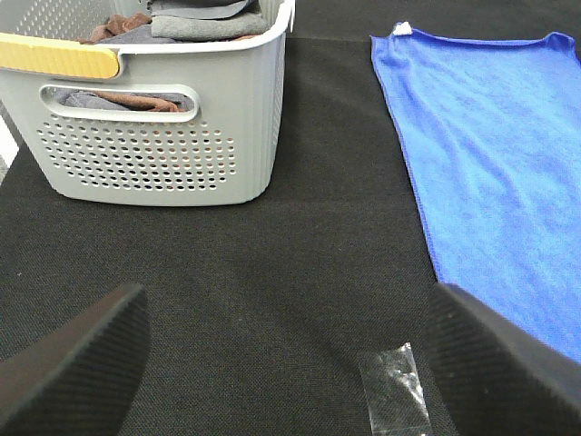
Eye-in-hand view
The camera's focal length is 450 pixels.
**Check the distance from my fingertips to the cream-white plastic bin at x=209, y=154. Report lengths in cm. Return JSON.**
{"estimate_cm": 29.4}

